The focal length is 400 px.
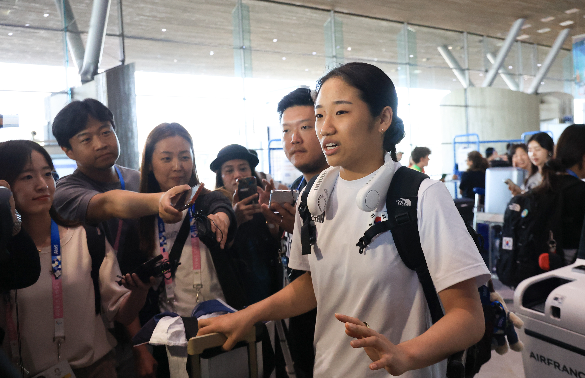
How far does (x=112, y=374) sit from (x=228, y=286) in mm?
522

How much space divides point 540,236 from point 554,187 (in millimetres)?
366

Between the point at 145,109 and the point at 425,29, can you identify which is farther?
the point at 425,29

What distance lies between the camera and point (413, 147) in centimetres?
1116

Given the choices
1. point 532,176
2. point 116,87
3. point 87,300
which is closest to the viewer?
point 87,300

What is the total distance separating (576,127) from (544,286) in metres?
1.38

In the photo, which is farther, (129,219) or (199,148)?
(199,148)

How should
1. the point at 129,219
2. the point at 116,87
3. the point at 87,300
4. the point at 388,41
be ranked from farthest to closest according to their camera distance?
the point at 388,41 > the point at 116,87 > the point at 129,219 > the point at 87,300

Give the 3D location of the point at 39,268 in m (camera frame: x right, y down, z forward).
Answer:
(-0.80, 0.25, 1.25)

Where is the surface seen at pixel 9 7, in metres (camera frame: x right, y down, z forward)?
(-4.22, -2.71, 5.88)

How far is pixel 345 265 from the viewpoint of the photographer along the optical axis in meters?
1.04

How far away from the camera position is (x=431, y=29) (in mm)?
11281

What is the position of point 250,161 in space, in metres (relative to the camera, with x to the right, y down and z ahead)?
(-0.25, -0.17, 2.35)

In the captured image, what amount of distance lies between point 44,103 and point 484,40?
1331 centimetres

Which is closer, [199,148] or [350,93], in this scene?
[350,93]

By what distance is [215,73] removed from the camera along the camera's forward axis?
8.48 meters

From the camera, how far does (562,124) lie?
12023mm

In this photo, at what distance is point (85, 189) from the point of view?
1.59 m

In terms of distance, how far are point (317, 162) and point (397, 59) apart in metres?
10.2

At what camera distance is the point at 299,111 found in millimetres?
1815

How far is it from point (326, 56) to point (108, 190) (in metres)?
8.84

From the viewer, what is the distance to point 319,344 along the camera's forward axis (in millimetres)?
1158

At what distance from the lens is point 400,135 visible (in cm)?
114
